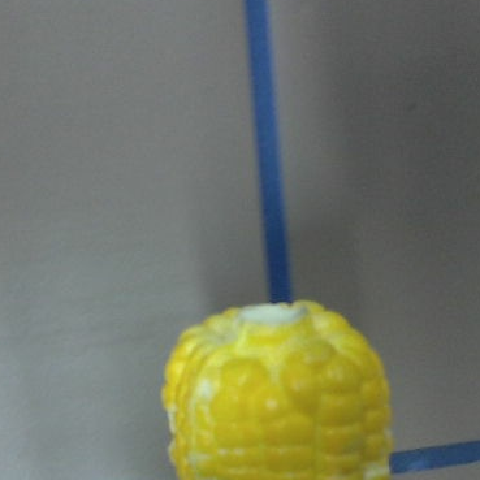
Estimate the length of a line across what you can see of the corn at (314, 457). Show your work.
True span ≈ 4.6 cm
Endpoints: (176, 467), (389, 453)
Apparent span = √((389 − 176)² + (467 − 453)²) = 213 px
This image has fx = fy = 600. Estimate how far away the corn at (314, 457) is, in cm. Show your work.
Distance = focal length × true span / apparent span = 600 × 4.6 / 213 = 13.0 cm
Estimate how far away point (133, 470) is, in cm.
27.5
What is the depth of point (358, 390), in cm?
12.2
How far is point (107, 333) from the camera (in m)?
0.268
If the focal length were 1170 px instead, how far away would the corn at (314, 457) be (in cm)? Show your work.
Distance = focal length × true span / apparent span = 1170 × 4.6 / 213 = 25.3 cm
